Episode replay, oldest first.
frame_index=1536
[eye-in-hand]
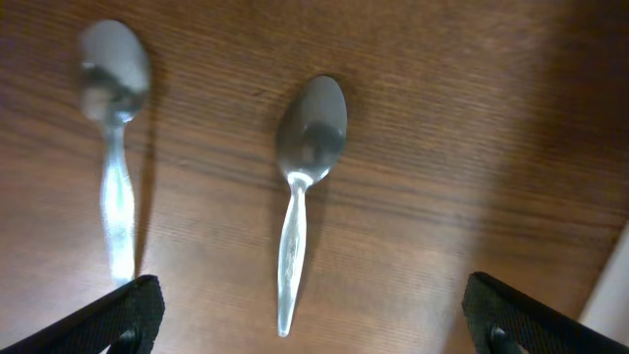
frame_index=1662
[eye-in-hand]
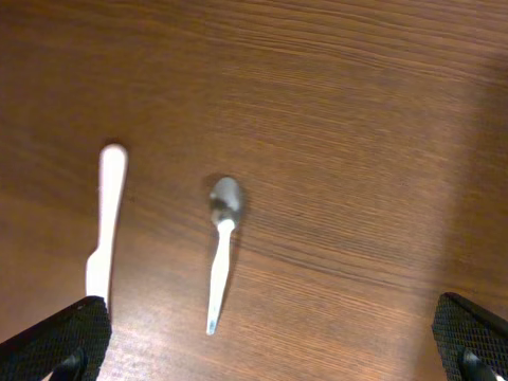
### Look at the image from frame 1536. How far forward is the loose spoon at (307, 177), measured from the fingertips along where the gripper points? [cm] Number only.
5.4

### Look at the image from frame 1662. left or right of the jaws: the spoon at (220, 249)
left

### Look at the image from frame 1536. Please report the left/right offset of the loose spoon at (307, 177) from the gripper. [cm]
0.3 left

